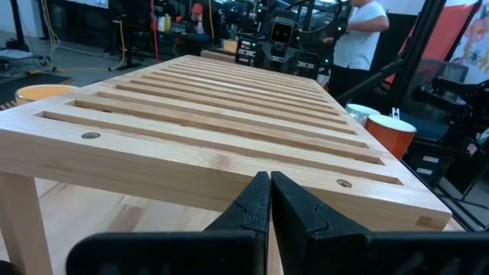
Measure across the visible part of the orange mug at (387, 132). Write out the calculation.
Physical size ~ 9.6 cm
Edge pixels: (366, 120), (409, 144)
Size in pixels = sqrt((409 - 366)**2 + (144 - 120)**2) = 49 px
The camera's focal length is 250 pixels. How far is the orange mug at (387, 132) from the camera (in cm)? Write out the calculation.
Depth = focal length * physical size / size in pixels = 250 * 9.6 / 49 = 49.0 cm
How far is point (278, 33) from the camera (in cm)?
55.2
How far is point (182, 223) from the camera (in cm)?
31.9
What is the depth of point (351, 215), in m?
0.138
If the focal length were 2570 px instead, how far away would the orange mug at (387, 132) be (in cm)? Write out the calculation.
Depth = focal length * physical size / size in pixels = 2570 * 9.6 / 49 = 503.5 cm
